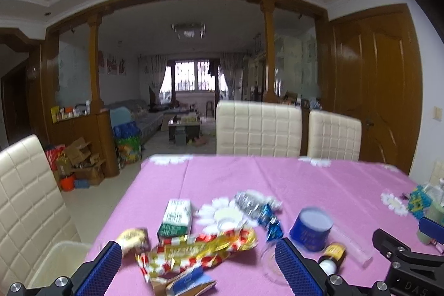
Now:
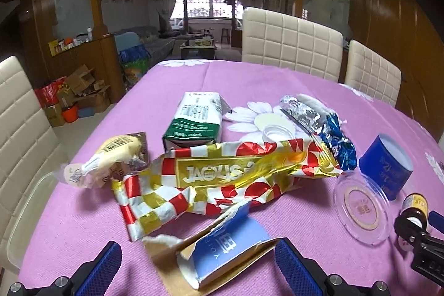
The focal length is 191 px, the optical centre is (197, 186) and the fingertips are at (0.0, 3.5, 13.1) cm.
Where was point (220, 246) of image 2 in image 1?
[187, 286]
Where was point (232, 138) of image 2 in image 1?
[198, 229]
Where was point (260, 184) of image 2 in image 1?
[208, 257]
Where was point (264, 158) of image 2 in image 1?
[211, 242]
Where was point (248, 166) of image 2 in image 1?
[202, 247]
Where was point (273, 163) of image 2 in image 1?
[217, 244]
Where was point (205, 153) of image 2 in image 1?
[178, 243]
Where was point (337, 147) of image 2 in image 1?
[268, 226]
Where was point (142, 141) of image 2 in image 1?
[145, 233]
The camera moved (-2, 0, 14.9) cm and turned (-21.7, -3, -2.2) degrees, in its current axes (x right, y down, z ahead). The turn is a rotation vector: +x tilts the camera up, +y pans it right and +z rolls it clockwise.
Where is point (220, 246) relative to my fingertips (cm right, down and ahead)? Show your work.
Match in image 1: (187, 286)
Lens distortion: too large to triangulate
Depth: about 12.9 cm
Right of the camera: about 1.6 cm
Down from the camera: about 4.2 cm
From the fingertips = (right, down, depth) - fingertips = (1.6, 4.2, 12.9) - (0.0, 3.5, 13.1) = (1.6, 0.7, -0.2) cm
Between the fingers? yes
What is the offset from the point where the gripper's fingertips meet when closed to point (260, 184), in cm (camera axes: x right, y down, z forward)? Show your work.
Match in image 1: (208, 257)
Lens distortion: small
With the camera's turn undone = (208, 257) rotated by (21.7, 3, 2.2) degrees = (216, 182)
Disparity in x = 216 - 260 = -44 px
Pixels from centre = 216 - 197 = 19 px
Depth = (focal length * move right - pixels from centre * move ahead) / disparity = (191 * (-2) - 19 * 14.9) / (-44) = (-382 - 283.1) / (-44) = -665.1 / (-44) = 15.1 cm
Right of the camera: about 5.2 cm
Down from the camera: about -0.2 cm
From the fingertips = (right, down, depth) - fingertips = (5.2, -0.2, 15.1) - (0.0, 3.5, 13.1) = (5.2, -3.7, 2.0) cm
Between the fingers? no
